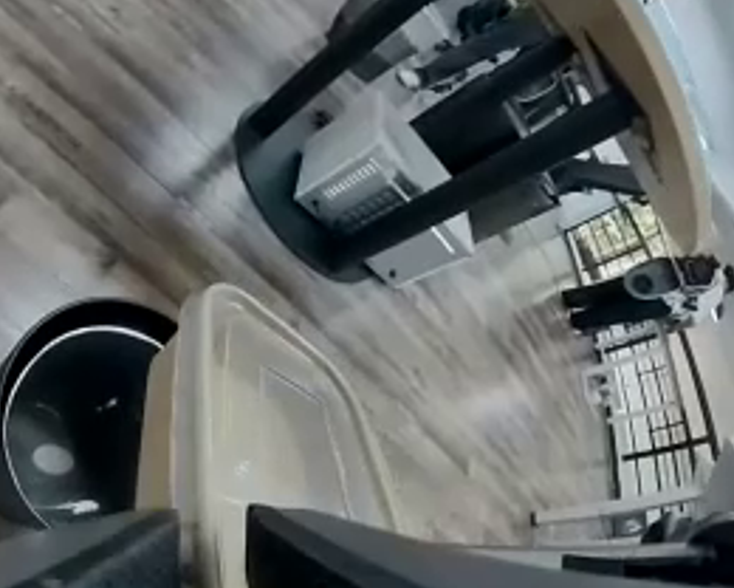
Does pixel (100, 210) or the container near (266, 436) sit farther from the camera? pixel (100, 210)
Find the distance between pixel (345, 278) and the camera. 122 cm
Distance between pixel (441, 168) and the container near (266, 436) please 125 cm
